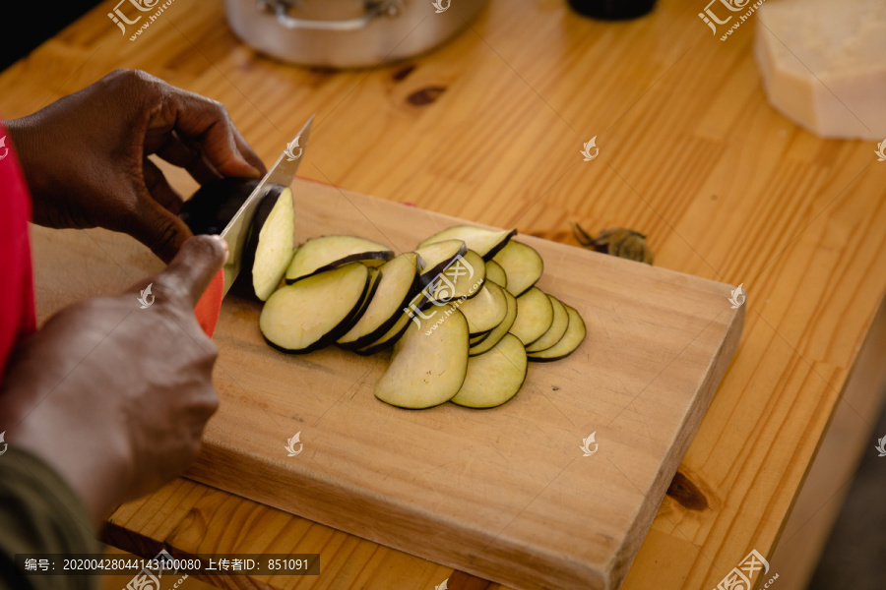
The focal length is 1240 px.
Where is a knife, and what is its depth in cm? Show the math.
Position in the image: (243, 227)
Opposite edges: (200, 325), (312, 115)
Apparent size = √((312 − 200)² + (325 − 115)²) = 238 px
Actual size ≈ 16.1 cm
Distance = focal length × actual size / apparent size = 1240 × 16.1 / 238 = 83.9 cm
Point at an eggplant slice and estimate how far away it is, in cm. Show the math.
Position in the image: (273, 241)
Opposite edges: (263, 300), (281, 187)
Apparent size = √((281 − 263)² + (300 − 187)²) = 114 px
Actual size ≈ 8.0 cm
Distance = focal length × actual size / apparent size = 1240 × 8.0 / 114 = 87.0 cm
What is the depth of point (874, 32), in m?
1.063
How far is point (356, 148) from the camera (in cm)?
109.6
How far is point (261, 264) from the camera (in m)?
0.851
